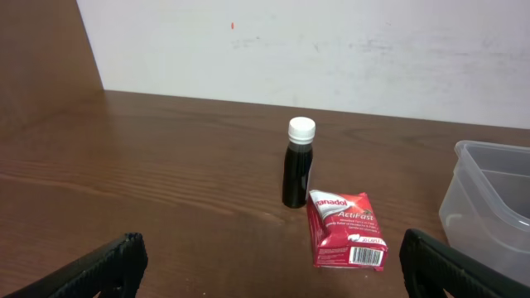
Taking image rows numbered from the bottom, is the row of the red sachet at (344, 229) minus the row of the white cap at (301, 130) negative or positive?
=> Negative.
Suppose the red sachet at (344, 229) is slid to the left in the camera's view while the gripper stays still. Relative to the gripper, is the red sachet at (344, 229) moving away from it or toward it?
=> Toward it.
